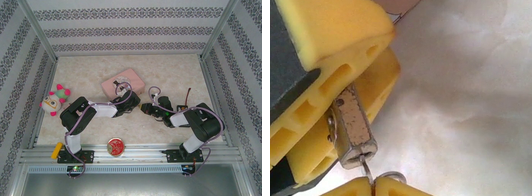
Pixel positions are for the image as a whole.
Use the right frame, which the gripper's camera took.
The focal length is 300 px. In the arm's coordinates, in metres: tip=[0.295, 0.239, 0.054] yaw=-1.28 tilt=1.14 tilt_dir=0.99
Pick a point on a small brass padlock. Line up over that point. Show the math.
Small brass padlock: at (353, 125)
Going straight down, the gripper lands at: (373, 193)
Gap right in the picture ~ 0.005 m, after correcting for the viewing angle (in raw pixels, the point is left of the landing spot)
Gap up in the picture ~ 0.020 m
Picture right, in the arm's axes = (cos(yaw), sin(yaw)) = (cos(-1.28), sin(-1.28)) = (0.287, -0.958)
Picture up, in the arm's axes = (-sin(yaw), cos(yaw)) = (0.958, 0.287)
Move = gap right * picture right + gap up * picture up = 0.005 * (0.287, -0.958) + 0.020 * (0.958, 0.287) = (0.021, 0.001) m
Goal = tip + move = (0.295, 0.239) + (0.021, 0.001) = (0.316, 0.240) m
Length of the move = sqrt(0.021**2 + 0.001**2) = 0.021 m
Lined up already (within 0.02 m)? 0.021 >= 0.02, so no
